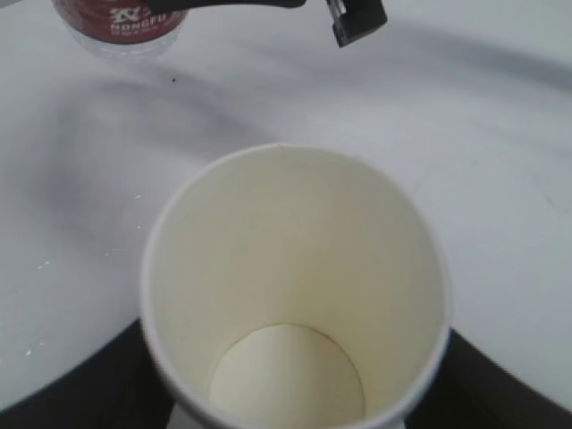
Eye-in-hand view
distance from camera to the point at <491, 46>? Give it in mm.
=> about 405 millimeters
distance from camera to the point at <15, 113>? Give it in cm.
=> about 26 centimeters
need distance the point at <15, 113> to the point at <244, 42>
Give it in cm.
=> about 19 centimeters
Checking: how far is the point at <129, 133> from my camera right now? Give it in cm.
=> about 26 centimeters
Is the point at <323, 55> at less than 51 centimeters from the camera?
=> yep
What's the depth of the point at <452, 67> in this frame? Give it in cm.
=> about 37 centimeters
